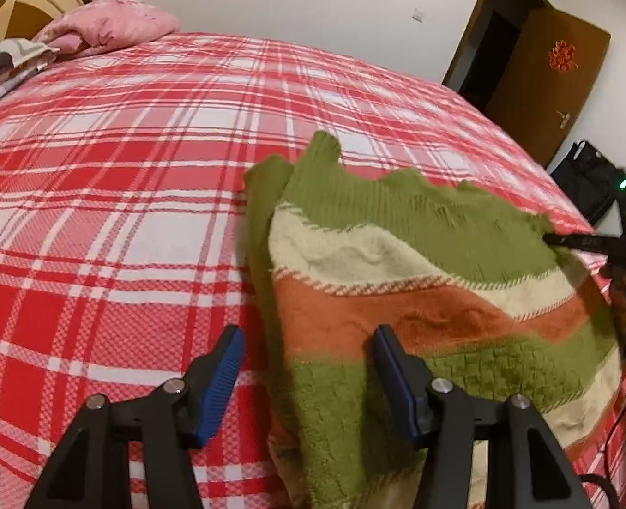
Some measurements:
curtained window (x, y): not in the image
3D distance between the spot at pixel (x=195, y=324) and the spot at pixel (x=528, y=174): 76 cm
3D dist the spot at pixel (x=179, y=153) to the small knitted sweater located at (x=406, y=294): 20 cm
